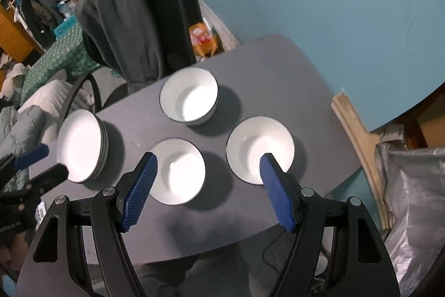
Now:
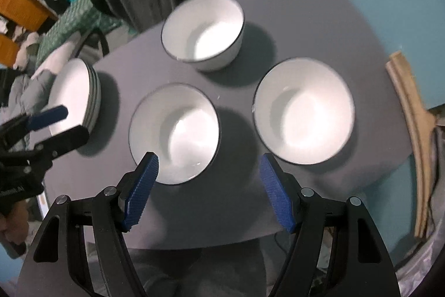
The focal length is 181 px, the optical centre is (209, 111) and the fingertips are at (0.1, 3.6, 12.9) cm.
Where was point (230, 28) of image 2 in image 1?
[208, 93]
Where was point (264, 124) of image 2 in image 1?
[235, 161]
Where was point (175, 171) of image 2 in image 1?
[173, 196]
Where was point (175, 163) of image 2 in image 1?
[173, 192]
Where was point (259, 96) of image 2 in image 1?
[230, 144]
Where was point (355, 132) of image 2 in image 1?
[304, 159]
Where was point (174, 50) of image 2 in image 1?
[169, 112]
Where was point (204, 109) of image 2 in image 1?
[193, 153]
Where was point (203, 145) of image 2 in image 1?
[193, 177]
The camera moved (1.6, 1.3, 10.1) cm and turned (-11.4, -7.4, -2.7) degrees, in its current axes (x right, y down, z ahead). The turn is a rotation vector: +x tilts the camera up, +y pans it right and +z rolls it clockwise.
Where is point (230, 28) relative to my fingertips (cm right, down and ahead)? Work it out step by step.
Match in image 1: (208, 93)
Lens distortion: too large to triangulate
Depth ≈ 23.5 cm
Right of the camera ≈ 3.0 cm
Down from the camera ≈ -11.7 cm
From the fingertips = (right, down, depth) − fingertips = (3.0, -11.7, 23.5) − (0.1, 3.6, 12.9) = (2.9, -15.3, 10.6) cm
Would the fingertips close on that exact spot? no
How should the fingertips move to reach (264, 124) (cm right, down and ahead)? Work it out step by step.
Match in image 1: (235, 161)
Lens distortion: small
Without the rotation = (235, 161) rotated by (11.4, 7.4, 2.7) degrees = (257, 126)
Parallax in x = 257 − 264 = -7 px, too small to triangulate
Depth ≈ 18.9 cm
Right of the camera ≈ 6.0 cm
Down from the camera ≈ 1.4 cm
From the fingertips = (right, down, depth) − fingertips = (6.0, 1.4, 18.9) − (0.1, 3.6, 12.9) = (5.9, -2.2, 6.0) cm
Would the fingertips close on that exact spot? no
